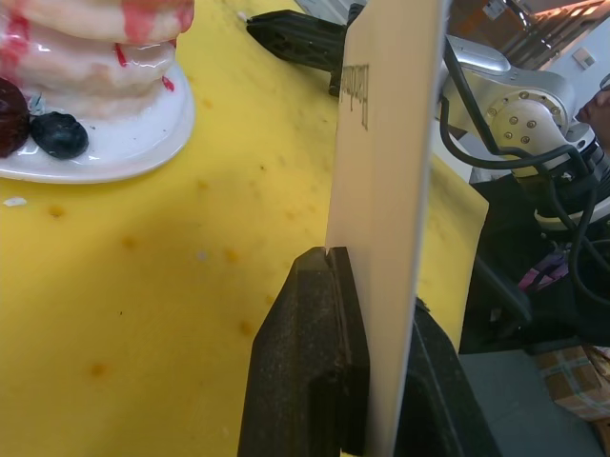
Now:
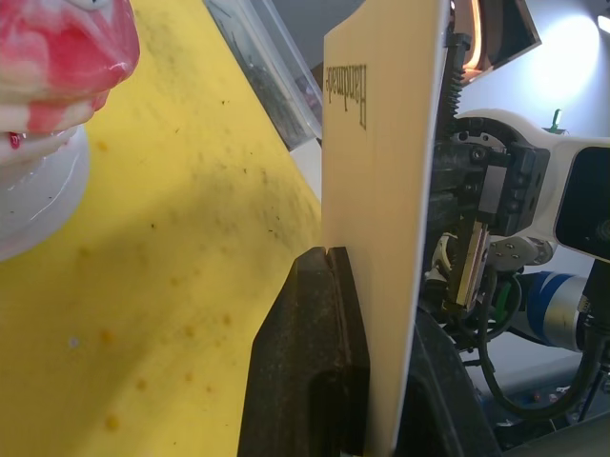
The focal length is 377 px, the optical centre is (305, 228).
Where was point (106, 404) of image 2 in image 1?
[236, 311]
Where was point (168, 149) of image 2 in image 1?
[267, 105]
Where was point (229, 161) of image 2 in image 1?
[329, 117]
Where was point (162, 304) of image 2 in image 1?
[280, 233]
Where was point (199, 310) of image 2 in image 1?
[318, 243]
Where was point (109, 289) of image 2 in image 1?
[227, 215]
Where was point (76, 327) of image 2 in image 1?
[201, 243]
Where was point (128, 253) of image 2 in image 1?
[241, 187]
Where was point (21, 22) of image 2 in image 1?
out of view
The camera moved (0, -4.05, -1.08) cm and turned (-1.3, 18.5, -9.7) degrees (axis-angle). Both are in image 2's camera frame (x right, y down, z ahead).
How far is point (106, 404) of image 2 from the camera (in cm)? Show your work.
Match in image 1: (236, 311)
Lens distortion: small
Corrected for the turn = (236, 311) rotated by (1.3, -18.5, 9.7) degrees = (84, 287)
Shift in y = 287 - 404 = -117 px
Pixels from centre = 287 - 228 = 59 px
Depth = (focal length × move down - pixels from centre × move ahead) / shift = (377 × (-4.05) - 59 × (-1.08)) / (-117) = (-1526.85 - (-63.72)) / (-117) = -1463.13 / (-117) = 12.5 cm
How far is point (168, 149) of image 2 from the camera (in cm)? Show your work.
Match in image 1: (267, 105)
Lens distortion: small
Corrected for the turn = (267, 105) rotated by (1.3, -18.5, 9.7) degrees = (160, 69)
Shift in y = 69 - 149 = -80 px
Pixels from centre = 69 - 228 = -159 px
Depth = (focal length × move down - pixels from centre × move ahead) / shift = (377 × (-4.05) - (-159) × (-1.08)) / (-80) = (-1526.85 - 171.72) / (-80) = -1698.57 / (-80) = 21.2 cm
